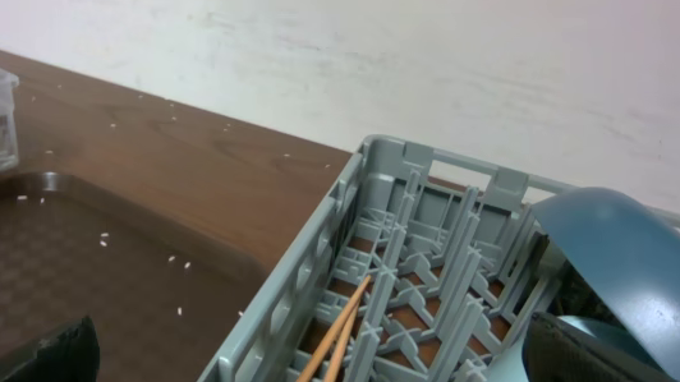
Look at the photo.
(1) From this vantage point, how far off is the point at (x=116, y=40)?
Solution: The point at (x=116, y=40) sits about 68.3 cm away.
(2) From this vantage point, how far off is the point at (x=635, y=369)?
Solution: The point at (x=635, y=369) sits about 7.0 cm away.
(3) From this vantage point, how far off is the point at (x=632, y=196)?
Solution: The point at (x=632, y=196) sits about 55.9 cm away.
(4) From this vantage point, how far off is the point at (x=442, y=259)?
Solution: The point at (x=442, y=259) sits about 41.6 cm away.
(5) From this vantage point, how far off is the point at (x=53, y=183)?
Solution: The point at (x=53, y=183) sits about 40.8 cm away.
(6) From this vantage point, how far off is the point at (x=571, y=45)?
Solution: The point at (x=571, y=45) sits about 51.2 cm away.
